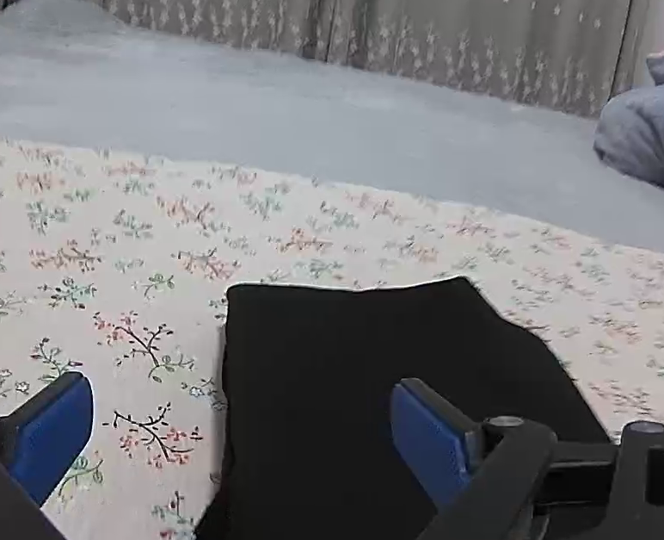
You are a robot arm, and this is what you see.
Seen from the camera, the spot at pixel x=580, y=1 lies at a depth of 211.7 centimeters.
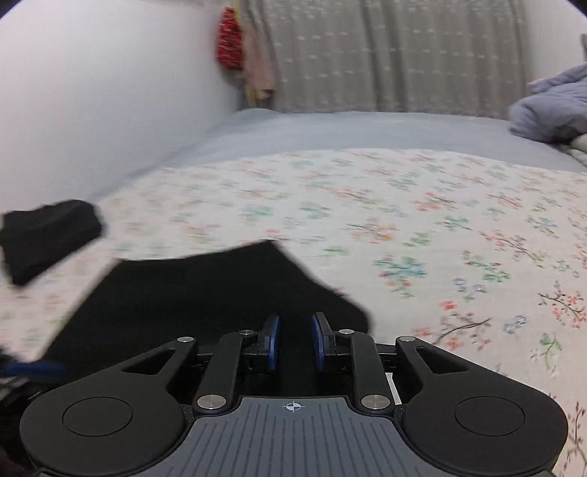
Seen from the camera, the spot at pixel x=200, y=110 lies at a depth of 185.5 centimeters.
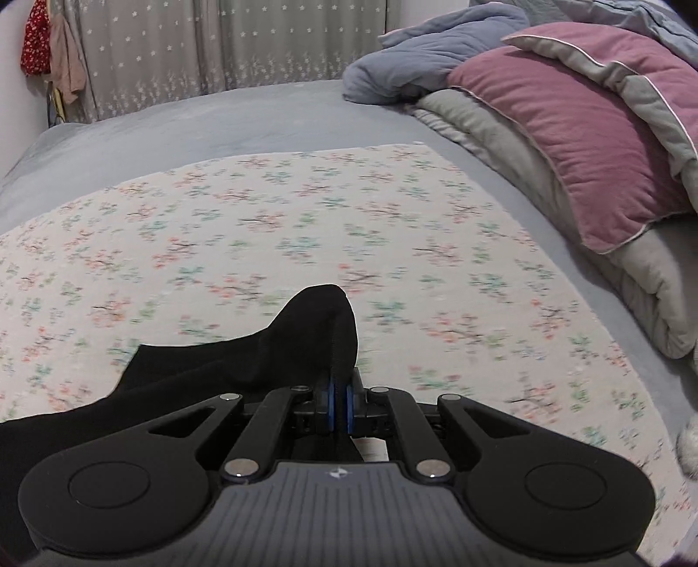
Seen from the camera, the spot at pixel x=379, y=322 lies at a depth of 26.5 centimeters.
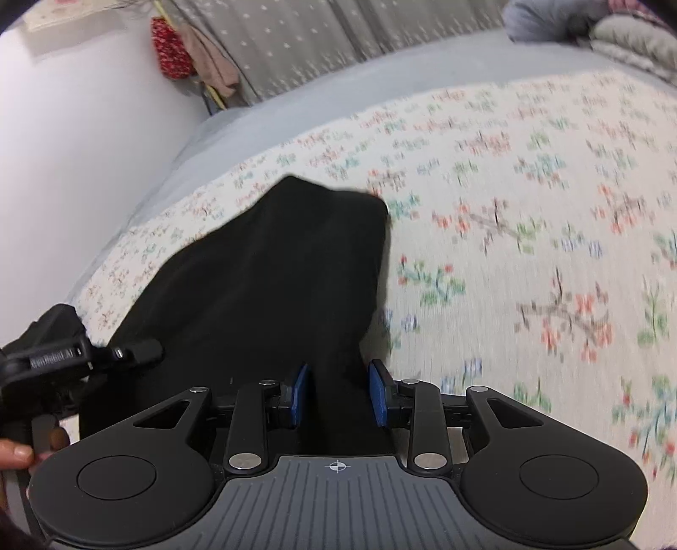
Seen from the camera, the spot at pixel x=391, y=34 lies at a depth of 141.4 centimeters.
